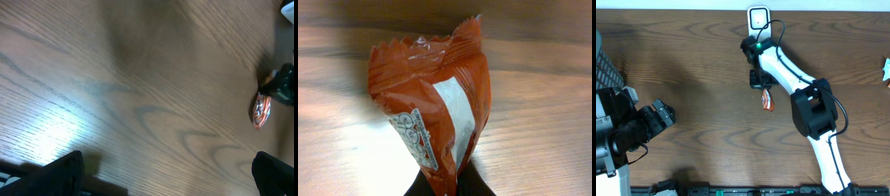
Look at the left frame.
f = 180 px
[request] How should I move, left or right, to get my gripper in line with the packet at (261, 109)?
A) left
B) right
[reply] B)
